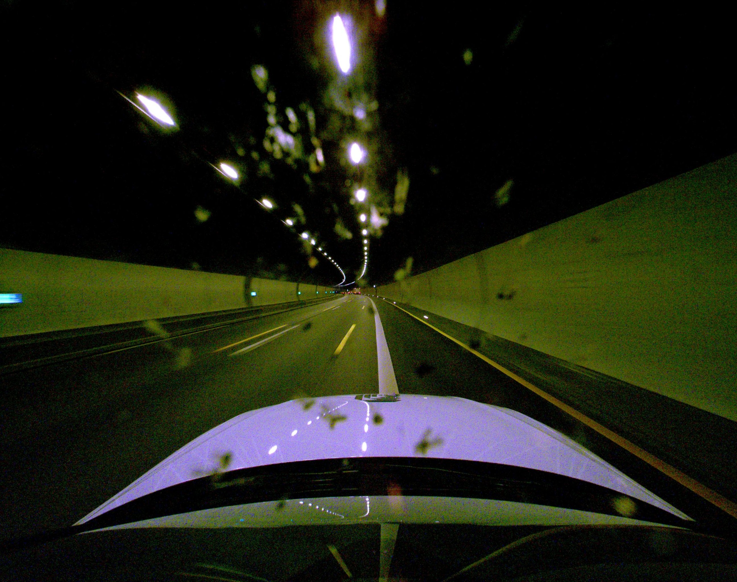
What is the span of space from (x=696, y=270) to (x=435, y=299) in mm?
15493

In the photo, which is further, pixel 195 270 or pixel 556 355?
pixel 195 270

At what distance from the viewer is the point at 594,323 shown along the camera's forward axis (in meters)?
5.27

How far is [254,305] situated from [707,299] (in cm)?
3016

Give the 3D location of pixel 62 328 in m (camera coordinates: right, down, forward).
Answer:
(-12.26, 1.52, 10.87)

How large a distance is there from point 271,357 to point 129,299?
41.8ft

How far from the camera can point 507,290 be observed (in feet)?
29.0

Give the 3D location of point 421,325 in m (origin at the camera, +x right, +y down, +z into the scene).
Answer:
(2.16, 1.61, 12.40)

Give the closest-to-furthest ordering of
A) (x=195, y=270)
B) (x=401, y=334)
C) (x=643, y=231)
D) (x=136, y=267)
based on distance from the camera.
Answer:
(x=643, y=231) < (x=401, y=334) < (x=136, y=267) < (x=195, y=270)

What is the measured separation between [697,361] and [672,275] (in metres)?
1.19

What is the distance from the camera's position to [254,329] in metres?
11.4

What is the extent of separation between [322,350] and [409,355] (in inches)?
91.5

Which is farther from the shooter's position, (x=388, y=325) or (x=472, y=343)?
(x=388, y=325)

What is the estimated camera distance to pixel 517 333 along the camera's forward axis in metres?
7.98

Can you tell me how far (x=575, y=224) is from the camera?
5.54 m

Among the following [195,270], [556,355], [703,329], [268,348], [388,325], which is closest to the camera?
[703,329]

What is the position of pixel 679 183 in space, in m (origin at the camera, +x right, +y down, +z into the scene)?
(4.02, -1.37, 3.62)

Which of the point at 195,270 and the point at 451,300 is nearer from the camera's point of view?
the point at 451,300

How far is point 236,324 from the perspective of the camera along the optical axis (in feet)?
44.4

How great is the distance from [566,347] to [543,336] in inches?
32.1

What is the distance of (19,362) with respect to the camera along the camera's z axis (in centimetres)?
554

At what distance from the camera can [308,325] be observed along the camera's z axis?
12.8 meters

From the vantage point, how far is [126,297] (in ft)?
45.9
